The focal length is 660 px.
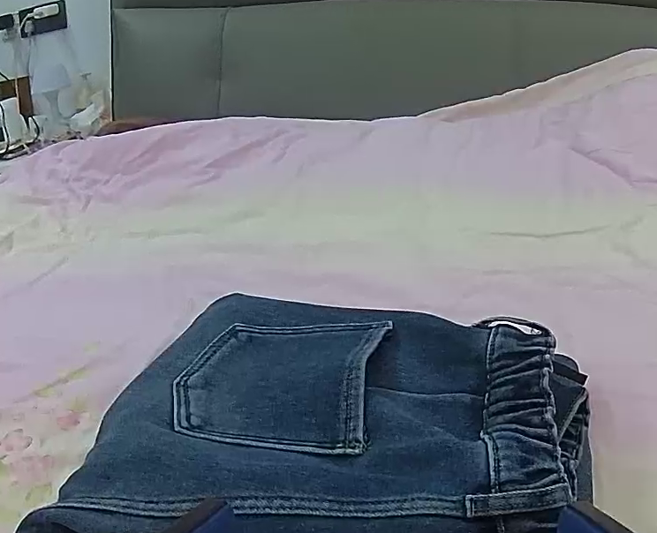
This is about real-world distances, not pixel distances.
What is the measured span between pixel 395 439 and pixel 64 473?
0.232 m

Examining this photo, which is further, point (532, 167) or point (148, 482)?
point (532, 167)

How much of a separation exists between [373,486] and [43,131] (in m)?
1.592

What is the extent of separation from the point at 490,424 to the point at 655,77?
839 millimetres

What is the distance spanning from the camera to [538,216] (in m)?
0.719

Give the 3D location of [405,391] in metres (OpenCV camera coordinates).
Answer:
(0.045, 0.072, 0.374)

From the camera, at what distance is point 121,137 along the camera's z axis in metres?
1.012

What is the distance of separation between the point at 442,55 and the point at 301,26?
0.299 metres

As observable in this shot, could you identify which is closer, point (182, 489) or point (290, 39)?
point (182, 489)

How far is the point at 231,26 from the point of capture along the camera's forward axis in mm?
1337

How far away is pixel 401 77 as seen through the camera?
1.218 m

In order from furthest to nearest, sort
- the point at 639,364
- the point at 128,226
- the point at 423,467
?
1. the point at 128,226
2. the point at 639,364
3. the point at 423,467

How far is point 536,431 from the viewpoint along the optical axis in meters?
0.308

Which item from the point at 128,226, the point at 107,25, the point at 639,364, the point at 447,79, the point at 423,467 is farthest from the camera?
the point at 107,25

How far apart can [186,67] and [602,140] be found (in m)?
0.898

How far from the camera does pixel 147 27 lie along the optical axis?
4.625ft

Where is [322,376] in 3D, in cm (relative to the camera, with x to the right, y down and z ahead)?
(-0.4, 6.4, 38.2)

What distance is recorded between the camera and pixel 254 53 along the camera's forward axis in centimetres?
132.0

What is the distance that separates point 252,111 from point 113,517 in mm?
1113

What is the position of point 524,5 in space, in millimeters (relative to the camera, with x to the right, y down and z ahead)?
(352, -501, 1132)

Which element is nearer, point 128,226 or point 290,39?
point 128,226

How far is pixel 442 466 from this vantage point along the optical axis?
301 millimetres

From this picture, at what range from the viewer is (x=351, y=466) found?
1.063 ft
